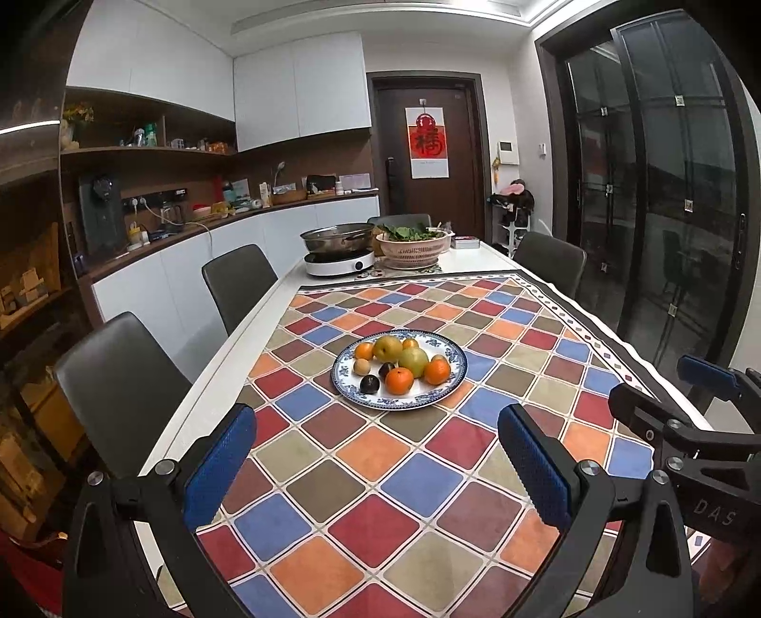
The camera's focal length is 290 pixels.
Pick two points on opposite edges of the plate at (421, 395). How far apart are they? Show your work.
True span ≈ 21.8 cm
Edge pixels: (332, 369), (466, 369)
Span in pixels = 466 - 332 = 134 px
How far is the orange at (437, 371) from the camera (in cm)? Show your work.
True span ≈ 4.2 cm
Edge pixels: (427, 382), (447, 362)
Span in pixels = √((447 - 427)² + (382 - 362)²) = 28 px
Distance = focal length · true span / span in pixels = 290 · 4.2 / 28 = 43.5 cm
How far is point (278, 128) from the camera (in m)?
1.68
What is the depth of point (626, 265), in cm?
120.3
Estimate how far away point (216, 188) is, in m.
1.95
